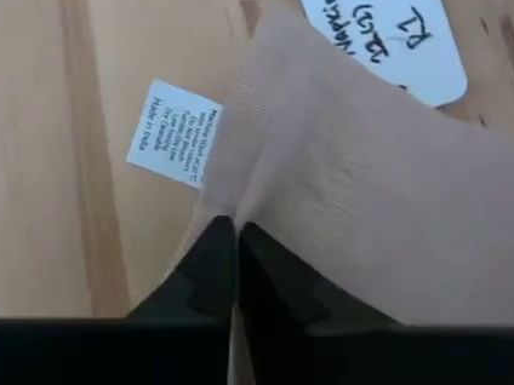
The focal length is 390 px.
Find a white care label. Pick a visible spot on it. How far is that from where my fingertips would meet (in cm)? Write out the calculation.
Where the fingertips would meet: pixel (237, 235), depth: about 10.9 cm
White care label: pixel (175, 132), depth: about 10.2 cm
Forward = object depth - fingertip depth = 10.2 - 10.9 = -0.7 cm
Right of the fingertips: about -1.7 cm
Down from the fingertips: about -2.8 cm
Straight-line distance = sqrt(forward^2 + right^2 + down^2) = sqrt((-0.7)^2 + (-1.7)^2 + (-2.8)^2) = 3.3 cm
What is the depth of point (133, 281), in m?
0.10
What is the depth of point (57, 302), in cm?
10.5
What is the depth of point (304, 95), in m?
0.10
